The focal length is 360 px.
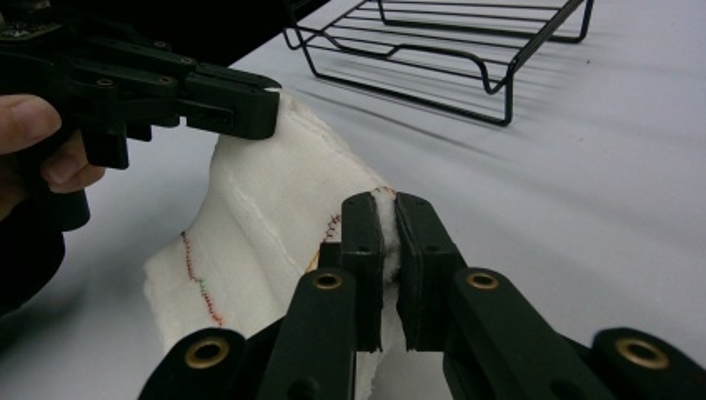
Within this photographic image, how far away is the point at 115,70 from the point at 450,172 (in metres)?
0.175

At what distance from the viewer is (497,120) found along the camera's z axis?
0.233m

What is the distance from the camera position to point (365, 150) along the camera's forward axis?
0.835 ft

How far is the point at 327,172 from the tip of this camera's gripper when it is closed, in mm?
37

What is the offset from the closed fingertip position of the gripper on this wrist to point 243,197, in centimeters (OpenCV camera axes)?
(-6.1, -0.8, 6.3)

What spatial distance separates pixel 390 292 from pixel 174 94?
0.405 ft

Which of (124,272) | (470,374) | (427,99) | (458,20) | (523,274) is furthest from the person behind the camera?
(458,20)

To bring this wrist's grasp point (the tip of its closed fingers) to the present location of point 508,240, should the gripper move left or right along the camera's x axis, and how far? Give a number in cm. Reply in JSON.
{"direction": "right", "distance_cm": 6.8}

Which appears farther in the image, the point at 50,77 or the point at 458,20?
the point at 458,20

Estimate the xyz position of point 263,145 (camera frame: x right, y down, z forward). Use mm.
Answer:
(-43, -26, 175)

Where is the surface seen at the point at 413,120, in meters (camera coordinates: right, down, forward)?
(0.045, -0.057, 0.262)

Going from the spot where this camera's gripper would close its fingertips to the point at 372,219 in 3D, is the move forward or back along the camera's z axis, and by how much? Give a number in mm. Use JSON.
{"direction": "back", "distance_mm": 21}

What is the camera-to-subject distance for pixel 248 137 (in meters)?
0.171

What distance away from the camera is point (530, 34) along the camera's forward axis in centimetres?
29.4

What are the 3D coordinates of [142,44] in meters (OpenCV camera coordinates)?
(-0.103, -0.077, 0.177)

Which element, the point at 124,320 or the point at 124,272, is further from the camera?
the point at 124,272

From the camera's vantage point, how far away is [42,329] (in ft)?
0.739

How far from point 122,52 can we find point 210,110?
52 mm

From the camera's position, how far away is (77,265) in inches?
10.15

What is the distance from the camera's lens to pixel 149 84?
0.483ft

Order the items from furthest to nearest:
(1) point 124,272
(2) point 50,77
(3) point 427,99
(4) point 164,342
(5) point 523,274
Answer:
1. (3) point 427,99
2. (1) point 124,272
3. (4) point 164,342
4. (5) point 523,274
5. (2) point 50,77

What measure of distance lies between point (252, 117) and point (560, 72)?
21.6 centimetres

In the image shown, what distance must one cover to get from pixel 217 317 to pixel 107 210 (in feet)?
0.604

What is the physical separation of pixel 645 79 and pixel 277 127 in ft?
0.748

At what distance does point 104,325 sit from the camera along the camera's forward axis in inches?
8.38

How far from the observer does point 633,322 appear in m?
0.138

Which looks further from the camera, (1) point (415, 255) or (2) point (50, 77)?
(2) point (50, 77)
